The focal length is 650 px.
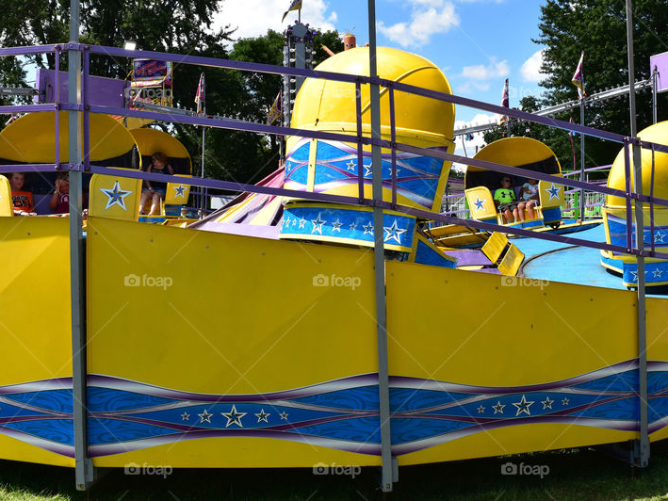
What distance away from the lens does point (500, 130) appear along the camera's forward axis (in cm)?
2968

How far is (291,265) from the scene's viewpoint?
3884 millimetres

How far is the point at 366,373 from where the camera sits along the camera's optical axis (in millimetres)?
3930

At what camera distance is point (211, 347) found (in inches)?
150

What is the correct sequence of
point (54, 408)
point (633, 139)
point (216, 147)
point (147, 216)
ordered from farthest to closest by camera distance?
point (216, 147) → point (147, 216) → point (633, 139) → point (54, 408)

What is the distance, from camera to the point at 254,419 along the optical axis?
3.84m

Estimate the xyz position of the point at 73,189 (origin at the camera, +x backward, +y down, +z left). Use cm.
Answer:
(-358, -34, 146)

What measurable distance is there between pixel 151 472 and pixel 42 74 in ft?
26.9

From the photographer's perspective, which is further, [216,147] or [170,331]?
[216,147]

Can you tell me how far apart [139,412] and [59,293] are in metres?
0.84

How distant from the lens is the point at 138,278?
12.4 ft

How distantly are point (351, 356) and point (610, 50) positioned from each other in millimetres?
35837

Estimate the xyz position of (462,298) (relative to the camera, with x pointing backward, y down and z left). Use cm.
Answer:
(-415, 30, -82)

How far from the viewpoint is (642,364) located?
15.0 feet

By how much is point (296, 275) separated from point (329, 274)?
201 millimetres

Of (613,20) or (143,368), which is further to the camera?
(613,20)

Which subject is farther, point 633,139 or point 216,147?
point 216,147

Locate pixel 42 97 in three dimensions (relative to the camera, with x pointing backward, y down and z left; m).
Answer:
(-10.44, -2.50, 4.76)

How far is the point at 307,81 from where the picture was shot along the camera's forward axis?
5715 mm

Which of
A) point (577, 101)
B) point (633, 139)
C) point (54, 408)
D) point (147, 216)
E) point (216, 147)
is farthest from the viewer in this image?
point (216, 147)

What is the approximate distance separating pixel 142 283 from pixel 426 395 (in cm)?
187

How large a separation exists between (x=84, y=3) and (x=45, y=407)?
3156 centimetres

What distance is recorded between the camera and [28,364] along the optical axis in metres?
3.80
